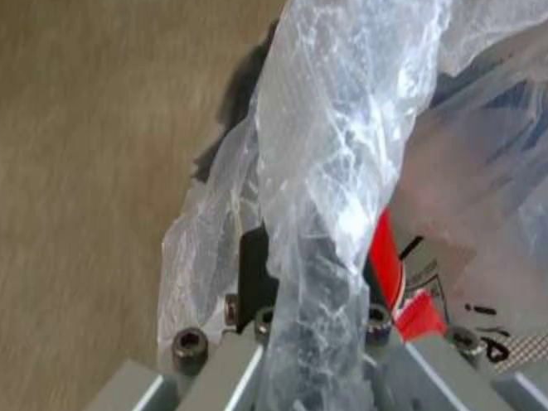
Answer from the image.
The distance separating the surface at (374,362) and the surface at (287,378) is roughly 2.1 cm.
The distance between the camera and the surface at (374,362) comes out to 9.6 cm.
The surface at (125,331) is at a depth of 43.7 cm.
The surface at (140,288) and the surface at (547,336) are 38.1 cm apart.
When the surface at (287,378) and the surface at (120,167) are compared by distance to the camera, the closer is the surface at (287,378).
For the surface at (140,288) versus the surface at (547,336), closer to the camera is the surface at (547,336).
The surface at (120,167) and the surface at (125,331) are 14.7 cm apart.
From where the picture was taken, the surface at (146,271) is about 46.4 cm away.
